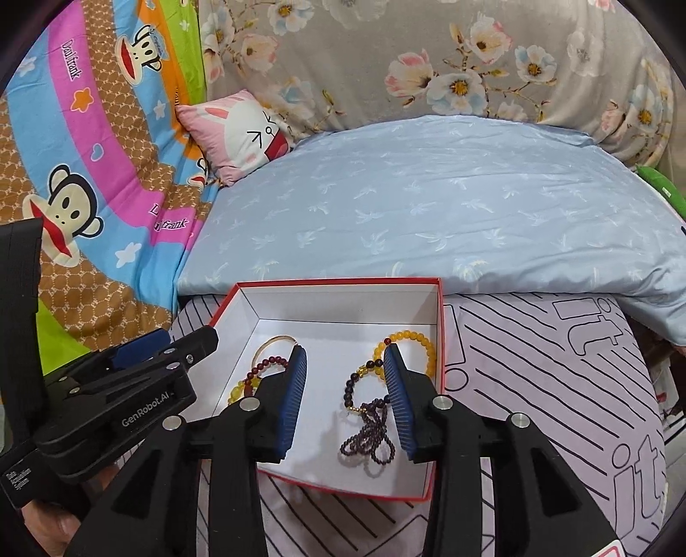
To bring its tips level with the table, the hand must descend 11.4 cm.
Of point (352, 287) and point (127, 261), point (352, 287) is lower.
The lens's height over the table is 22.6 cm.
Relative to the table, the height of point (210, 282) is 3.2 cm.
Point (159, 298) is 3.3 cm above the table.
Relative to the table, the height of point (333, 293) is 4.6 cm.
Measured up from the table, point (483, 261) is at 3.4 cm.
